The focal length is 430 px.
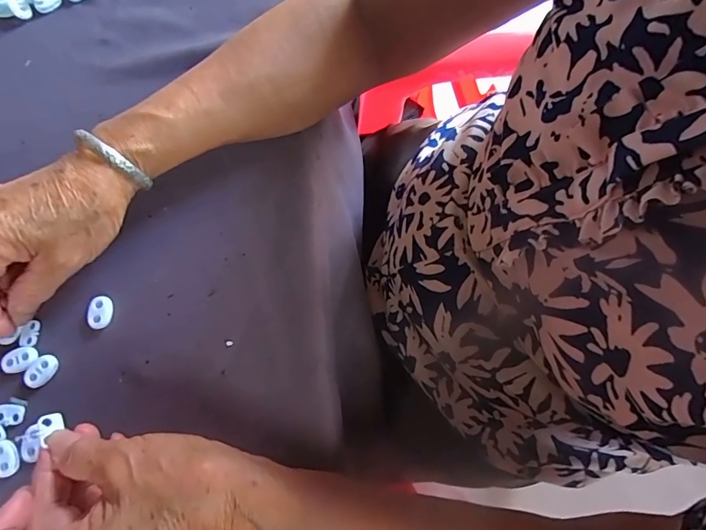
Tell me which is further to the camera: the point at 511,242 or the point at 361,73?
the point at 361,73

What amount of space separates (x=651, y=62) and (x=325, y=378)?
0.807 ft

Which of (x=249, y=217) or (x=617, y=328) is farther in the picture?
(x=249, y=217)

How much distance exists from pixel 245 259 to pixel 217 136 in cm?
8.9

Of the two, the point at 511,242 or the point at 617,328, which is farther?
the point at 511,242

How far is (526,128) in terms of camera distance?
9.77 inches

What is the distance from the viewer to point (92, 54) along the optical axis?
36.5cm

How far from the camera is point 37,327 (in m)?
0.299

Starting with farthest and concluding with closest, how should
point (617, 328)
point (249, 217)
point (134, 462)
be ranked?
point (249, 217) → point (134, 462) → point (617, 328)

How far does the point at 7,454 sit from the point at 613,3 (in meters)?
0.423

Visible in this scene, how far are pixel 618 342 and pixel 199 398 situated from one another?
246 millimetres

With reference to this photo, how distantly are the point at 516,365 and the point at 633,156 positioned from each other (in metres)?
0.157

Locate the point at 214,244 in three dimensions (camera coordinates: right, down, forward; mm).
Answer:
(-102, -15, 319)

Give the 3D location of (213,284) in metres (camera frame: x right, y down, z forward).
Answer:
(-0.101, 0.014, 0.311)

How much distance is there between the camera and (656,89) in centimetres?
17.5

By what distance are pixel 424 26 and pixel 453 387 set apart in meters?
0.268

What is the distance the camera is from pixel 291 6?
30.1cm

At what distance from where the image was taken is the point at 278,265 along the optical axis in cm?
32.0

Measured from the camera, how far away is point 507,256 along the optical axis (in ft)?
0.759

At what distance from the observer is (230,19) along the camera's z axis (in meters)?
0.378

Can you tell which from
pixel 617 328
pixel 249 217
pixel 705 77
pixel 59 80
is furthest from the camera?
pixel 59 80

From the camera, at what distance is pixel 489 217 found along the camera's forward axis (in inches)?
10.81

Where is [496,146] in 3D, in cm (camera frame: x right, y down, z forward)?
(9.6, -7.9, 29.0)
